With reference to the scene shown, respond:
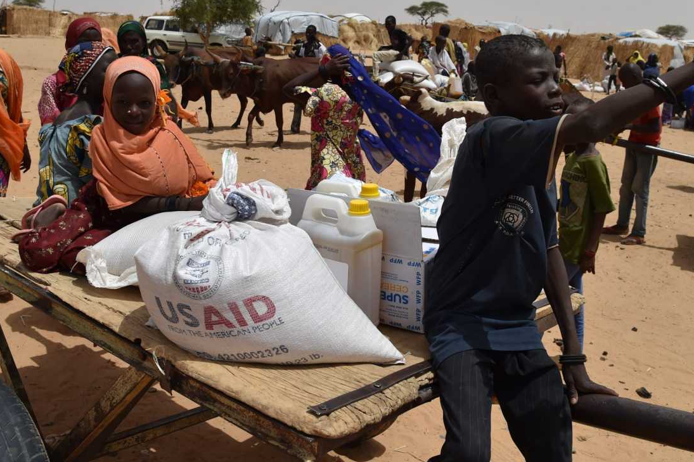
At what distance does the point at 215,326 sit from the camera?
1.84m

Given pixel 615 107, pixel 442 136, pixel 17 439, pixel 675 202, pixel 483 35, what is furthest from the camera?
pixel 483 35

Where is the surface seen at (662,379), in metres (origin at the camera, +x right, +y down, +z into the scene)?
(2.15, 1.01, 4.78)

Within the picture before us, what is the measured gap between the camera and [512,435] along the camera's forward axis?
6.61ft

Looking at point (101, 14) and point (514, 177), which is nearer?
point (514, 177)

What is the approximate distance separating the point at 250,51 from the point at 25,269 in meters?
13.4

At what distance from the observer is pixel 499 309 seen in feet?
6.60

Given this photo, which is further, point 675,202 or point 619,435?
point 675,202

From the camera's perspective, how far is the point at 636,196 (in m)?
8.06

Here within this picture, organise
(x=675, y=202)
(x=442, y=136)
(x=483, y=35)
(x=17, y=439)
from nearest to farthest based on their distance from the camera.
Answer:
(x=17, y=439)
(x=442, y=136)
(x=675, y=202)
(x=483, y=35)

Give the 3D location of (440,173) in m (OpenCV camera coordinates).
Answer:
(0.47, -0.29, 3.47)

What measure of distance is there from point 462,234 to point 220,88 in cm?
1150

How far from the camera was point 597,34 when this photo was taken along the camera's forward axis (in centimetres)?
3521

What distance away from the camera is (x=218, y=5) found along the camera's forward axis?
108 feet

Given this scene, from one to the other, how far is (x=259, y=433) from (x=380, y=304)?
0.71 m

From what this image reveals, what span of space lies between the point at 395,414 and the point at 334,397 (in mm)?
194

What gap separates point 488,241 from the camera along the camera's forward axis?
1999 mm

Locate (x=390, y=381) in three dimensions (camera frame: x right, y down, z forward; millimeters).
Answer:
(116, 403, 1845)

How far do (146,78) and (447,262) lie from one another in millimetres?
1544

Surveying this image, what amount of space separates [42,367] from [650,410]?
3.71 meters

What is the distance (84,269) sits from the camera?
8.66 ft

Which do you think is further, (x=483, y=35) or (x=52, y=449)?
(x=483, y=35)

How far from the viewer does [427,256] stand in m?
2.35
